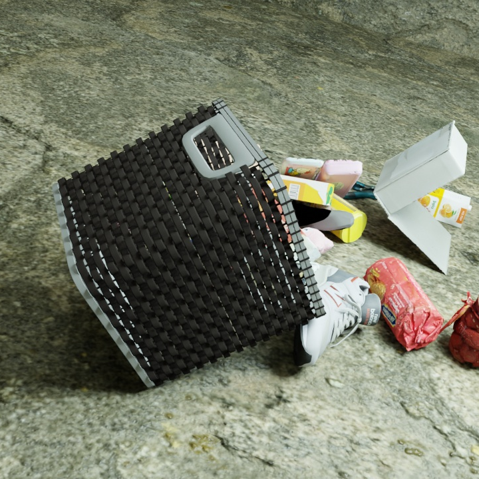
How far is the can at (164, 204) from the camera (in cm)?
109.0
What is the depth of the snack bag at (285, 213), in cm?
107.1
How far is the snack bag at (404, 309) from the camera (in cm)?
98.4
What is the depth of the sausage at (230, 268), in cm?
101.8
